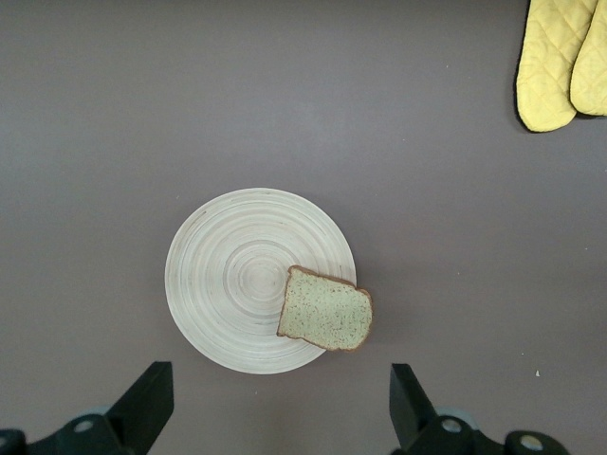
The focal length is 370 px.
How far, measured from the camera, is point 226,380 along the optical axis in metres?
0.63

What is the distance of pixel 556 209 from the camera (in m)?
0.58

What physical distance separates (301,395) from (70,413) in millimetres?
405

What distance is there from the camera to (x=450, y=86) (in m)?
0.56

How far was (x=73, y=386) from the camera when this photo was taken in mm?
632

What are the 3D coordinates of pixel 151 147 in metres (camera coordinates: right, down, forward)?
(-0.247, -0.134, 0.583)

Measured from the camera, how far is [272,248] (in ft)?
1.93

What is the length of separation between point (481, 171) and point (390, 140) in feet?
0.50

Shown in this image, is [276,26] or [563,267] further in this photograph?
[563,267]

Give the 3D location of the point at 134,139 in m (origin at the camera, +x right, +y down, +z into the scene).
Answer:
(-0.274, -0.146, 0.582)

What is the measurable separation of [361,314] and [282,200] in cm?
20.8

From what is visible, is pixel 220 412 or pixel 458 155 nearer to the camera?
pixel 458 155

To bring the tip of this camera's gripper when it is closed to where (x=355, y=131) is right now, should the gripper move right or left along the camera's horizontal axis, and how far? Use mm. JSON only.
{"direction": "right", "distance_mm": 87}

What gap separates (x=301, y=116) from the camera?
57.3 cm

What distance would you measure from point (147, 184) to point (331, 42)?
0.36 m

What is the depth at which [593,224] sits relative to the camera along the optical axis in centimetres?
58.5

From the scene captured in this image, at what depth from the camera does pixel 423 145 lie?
1.888ft

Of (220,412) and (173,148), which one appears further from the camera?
(220,412)

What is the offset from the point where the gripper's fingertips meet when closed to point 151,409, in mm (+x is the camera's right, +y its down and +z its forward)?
(-45, 1, -34)

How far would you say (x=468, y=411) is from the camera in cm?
62.7

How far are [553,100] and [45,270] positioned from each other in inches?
33.74

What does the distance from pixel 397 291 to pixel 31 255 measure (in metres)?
0.61

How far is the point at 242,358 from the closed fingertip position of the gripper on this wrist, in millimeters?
463

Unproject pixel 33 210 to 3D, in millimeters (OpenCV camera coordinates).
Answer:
(-448, -34, 597)

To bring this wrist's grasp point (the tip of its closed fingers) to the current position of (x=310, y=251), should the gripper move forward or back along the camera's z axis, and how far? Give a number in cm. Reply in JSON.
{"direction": "forward", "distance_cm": 41.8}
